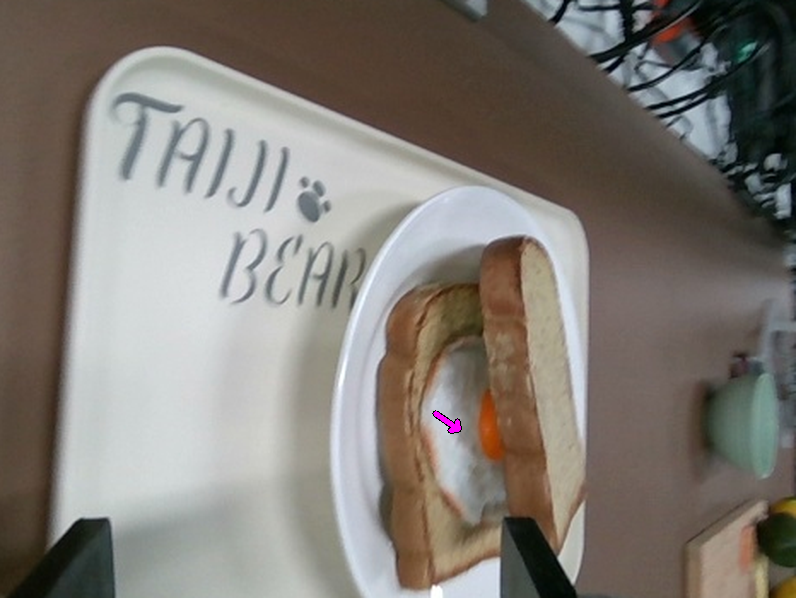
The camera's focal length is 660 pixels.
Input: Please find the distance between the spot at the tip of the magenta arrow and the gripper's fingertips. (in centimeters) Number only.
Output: 16.0
